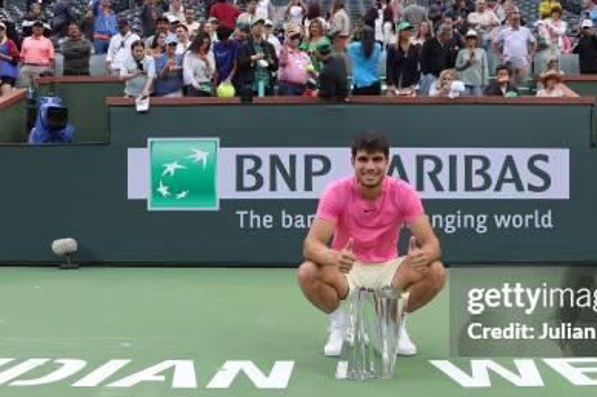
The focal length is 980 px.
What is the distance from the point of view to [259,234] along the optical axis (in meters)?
13.6

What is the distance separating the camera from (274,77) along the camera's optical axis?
1641cm

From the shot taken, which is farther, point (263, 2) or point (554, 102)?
point (263, 2)

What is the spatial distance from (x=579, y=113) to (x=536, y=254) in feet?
6.78

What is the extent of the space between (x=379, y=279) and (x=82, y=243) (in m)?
7.52

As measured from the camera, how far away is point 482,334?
6.81 meters

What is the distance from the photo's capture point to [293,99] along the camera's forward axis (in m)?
13.6

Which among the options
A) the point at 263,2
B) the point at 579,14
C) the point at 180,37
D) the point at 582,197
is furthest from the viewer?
the point at 579,14

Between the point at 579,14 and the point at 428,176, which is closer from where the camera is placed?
the point at 428,176

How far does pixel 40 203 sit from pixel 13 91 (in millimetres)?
2785

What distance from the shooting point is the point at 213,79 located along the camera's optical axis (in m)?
15.0

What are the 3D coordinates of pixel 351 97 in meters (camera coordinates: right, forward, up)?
(0.74, 13.71, 1.41)

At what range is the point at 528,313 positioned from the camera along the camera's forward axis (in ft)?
21.0

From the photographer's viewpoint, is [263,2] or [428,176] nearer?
[428,176]

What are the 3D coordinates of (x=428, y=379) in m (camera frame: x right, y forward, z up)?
(0.88, 6.56, -1.22)

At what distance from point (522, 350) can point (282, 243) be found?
23.2 ft

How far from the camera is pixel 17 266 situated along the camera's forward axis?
13.8 m

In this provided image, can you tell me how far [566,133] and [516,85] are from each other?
3.82 m

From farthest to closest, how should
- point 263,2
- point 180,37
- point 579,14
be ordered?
point 579,14
point 263,2
point 180,37

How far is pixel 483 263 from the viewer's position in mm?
13374

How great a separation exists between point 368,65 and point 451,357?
814 centimetres

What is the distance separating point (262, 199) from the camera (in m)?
13.6

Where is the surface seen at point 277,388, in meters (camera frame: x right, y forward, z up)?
(-0.13, 6.31, -1.22)
